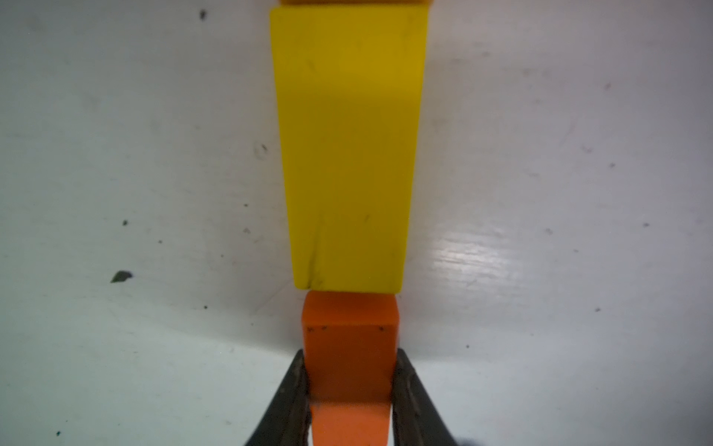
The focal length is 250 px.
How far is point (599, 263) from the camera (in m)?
0.076
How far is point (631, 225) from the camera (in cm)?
7.1
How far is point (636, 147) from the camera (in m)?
0.063
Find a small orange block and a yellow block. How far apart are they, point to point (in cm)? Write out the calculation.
Small orange block: pixel (349, 347), depth ≈ 7.9 cm
Yellow block: pixel (347, 154), depth ≈ 5.6 cm
Difference across the image ≈ 5.1 cm
Depth difference = 7.9 − 5.6 = 2.3 cm
Total distance = √(difference across the image² + depth difference²) = √(5.1² + 2.3²) = 5.6 cm
